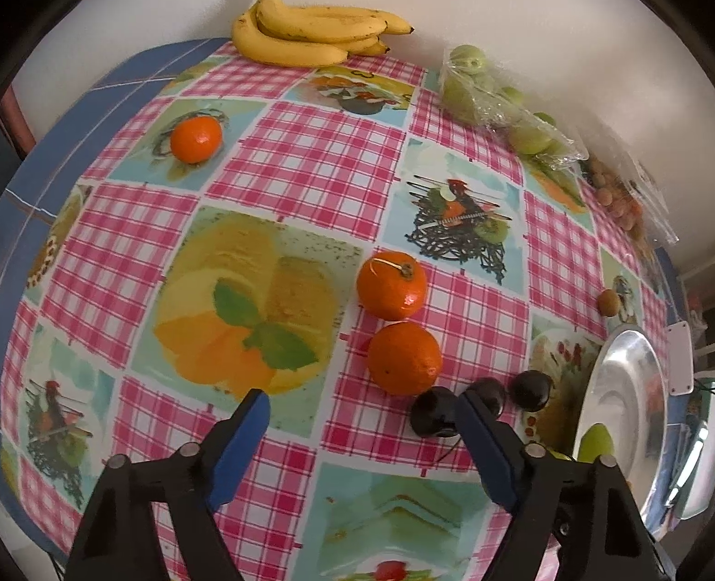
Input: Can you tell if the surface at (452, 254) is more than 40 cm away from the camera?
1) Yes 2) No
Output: 2)
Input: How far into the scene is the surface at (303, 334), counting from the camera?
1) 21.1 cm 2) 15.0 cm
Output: 2)
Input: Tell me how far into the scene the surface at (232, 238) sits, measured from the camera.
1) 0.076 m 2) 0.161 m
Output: 2)
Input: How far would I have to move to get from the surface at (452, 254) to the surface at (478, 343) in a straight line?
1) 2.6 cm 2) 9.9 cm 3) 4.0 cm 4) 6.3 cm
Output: 4)
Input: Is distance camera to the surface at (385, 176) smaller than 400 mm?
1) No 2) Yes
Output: 2)
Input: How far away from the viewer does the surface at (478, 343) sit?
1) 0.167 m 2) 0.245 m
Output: 1)
